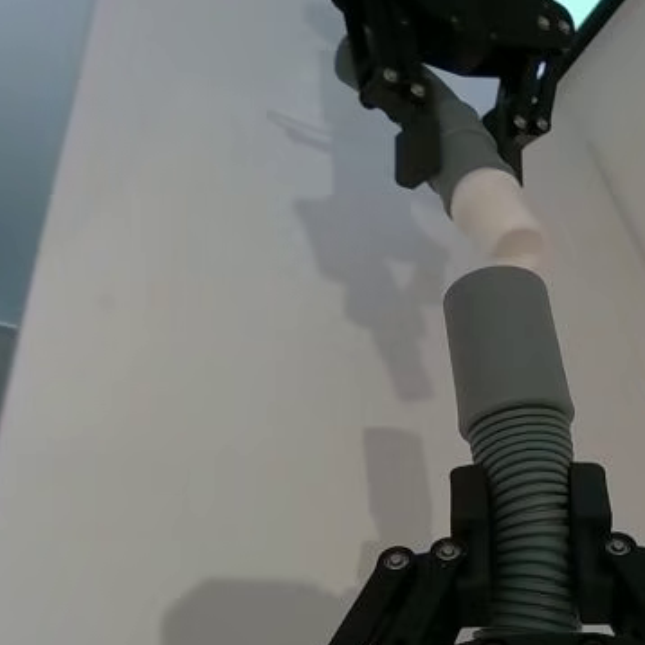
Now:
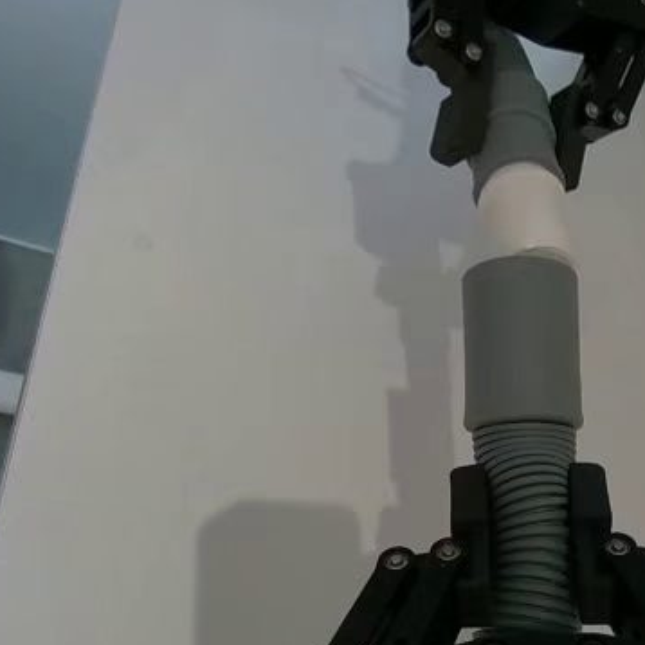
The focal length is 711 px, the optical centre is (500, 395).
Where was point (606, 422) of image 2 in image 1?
hidden
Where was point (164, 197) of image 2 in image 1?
[122, 254]
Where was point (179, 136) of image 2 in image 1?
[135, 197]
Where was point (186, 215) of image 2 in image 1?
[144, 270]
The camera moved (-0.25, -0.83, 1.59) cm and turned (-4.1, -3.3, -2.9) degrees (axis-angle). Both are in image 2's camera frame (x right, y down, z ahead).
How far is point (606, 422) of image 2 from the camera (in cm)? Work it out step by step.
Same point in image 1: hidden, so can't triangulate
Depth ~ 39.1 cm
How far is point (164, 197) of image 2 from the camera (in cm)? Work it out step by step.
Same point in image 1: (122, 254)
Lens distortion: small
Without the rotation = (122, 254) rotated by (4.1, 3.3, 2.9) degrees = (176, 187)
Shift in x = 176 - 164 = 12 px
Pixels from centre = 176 - 500 = -324 px
Depth = (focal length * move right - pixels from centre * move ahead) / shift = (711 * (-0.25) - (-324) * 1.59) / 12 = (-177.75 - (-515.16)) / 12 = 337.41 / 12 = 28.1 cm
